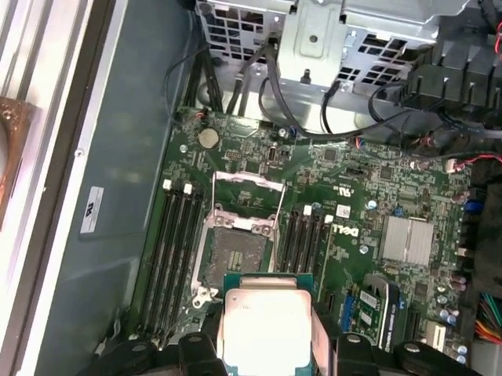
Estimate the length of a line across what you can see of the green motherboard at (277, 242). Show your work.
Real span ~ 29.8 cm
Edge pixels: (150, 219), (450, 274)
Span in pixels = sqrt((450 - 150)**2 + (274 - 219)**2) = 305 px
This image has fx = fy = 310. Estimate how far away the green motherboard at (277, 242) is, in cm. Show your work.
Depth = focal length * real span / span in pixels = 310 * 29.8 / 305 = 30.3 cm
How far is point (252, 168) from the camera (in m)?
0.313
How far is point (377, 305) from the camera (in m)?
0.237
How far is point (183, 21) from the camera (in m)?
0.293
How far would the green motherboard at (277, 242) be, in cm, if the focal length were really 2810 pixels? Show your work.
Depth = focal length * real span / span in pixels = 2810 * 29.8 / 305 = 274.6 cm
